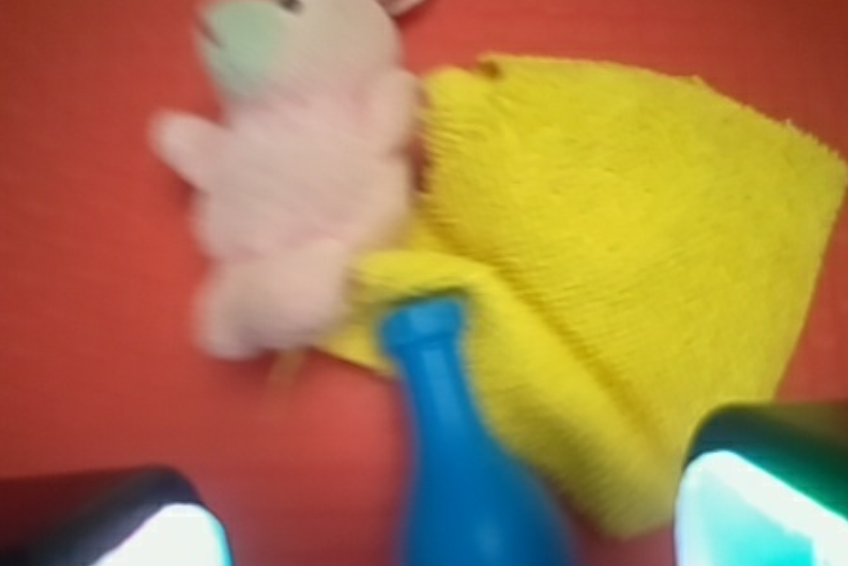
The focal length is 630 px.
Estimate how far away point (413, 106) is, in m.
0.12
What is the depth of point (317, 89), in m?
0.11
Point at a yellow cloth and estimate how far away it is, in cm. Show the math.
Pixel: (631, 226)
Opposite edges: (519, 455), (664, 77)
Size in pixels = √((664 - 519)² + (455 - 77)²) = 405 px
Physical size ≈ 8.1 cm
Depth = focal length × physical size / size in pixels = 630 × 8.1 / 405 = 12.6 cm
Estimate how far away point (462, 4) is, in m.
0.15
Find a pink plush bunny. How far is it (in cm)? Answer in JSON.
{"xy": [303, 169], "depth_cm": 10.9}
